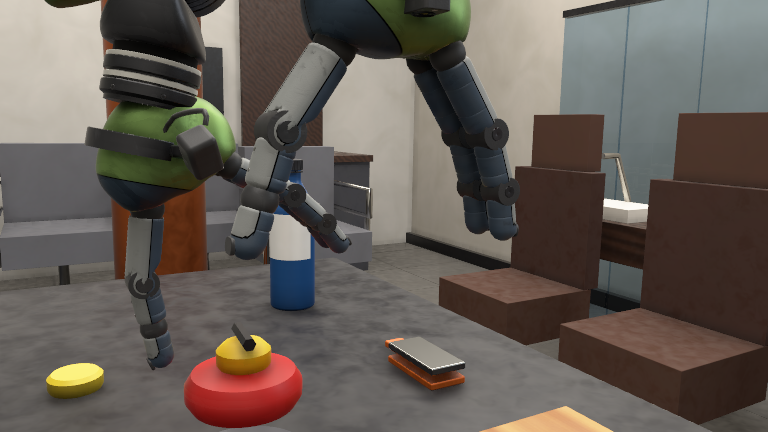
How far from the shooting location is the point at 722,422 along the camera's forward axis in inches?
92.35

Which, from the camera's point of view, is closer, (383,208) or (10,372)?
(10,372)

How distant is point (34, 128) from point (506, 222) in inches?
183.33

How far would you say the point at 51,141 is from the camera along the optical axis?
4.276 m

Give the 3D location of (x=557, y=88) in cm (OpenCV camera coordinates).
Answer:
(119.1, -87.5, 413.7)

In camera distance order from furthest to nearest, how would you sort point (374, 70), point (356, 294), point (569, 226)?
1. point (374, 70)
2. point (569, 226)
3. point (356, 294)

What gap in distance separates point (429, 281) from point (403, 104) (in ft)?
6.481

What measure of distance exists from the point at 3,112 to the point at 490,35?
11.650 feet

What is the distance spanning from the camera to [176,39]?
366mm

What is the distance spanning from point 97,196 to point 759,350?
3.678 m

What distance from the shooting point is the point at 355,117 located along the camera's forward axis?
5.430 meters

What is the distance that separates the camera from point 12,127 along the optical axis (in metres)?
4.149

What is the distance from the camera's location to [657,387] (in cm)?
169.0

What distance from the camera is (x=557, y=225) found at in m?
2.524

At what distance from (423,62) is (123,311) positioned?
0.705 metres

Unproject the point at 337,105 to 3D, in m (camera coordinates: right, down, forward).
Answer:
(-0.411, -0.977, 5.327)

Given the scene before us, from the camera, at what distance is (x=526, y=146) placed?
443.4 centimetres

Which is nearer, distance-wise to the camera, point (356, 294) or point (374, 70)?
point (356, 294)

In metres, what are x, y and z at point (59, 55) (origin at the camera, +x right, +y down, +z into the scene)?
(-2.277, -1.126, 4.229)

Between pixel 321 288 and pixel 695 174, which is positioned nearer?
pixel 321 288

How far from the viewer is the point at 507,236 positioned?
13.63 inches

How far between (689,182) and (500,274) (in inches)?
35.51

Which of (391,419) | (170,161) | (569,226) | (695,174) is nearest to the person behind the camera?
(170,161)
